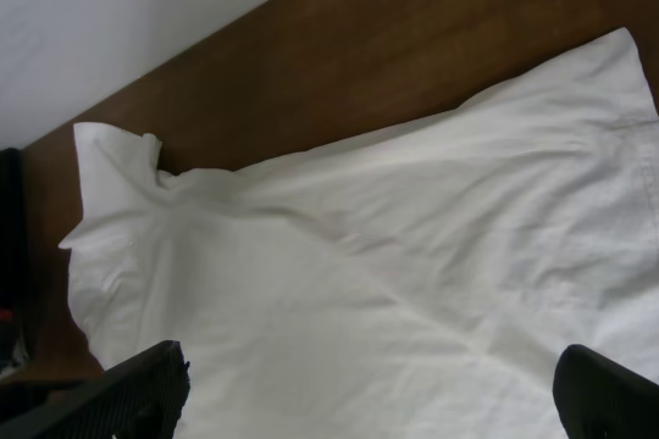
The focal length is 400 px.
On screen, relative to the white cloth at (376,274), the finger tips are lower.
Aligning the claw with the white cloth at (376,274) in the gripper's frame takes 3 mm to the right and 111 mm down.
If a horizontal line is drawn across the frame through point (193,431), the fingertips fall above it.
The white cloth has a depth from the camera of 334 mm.
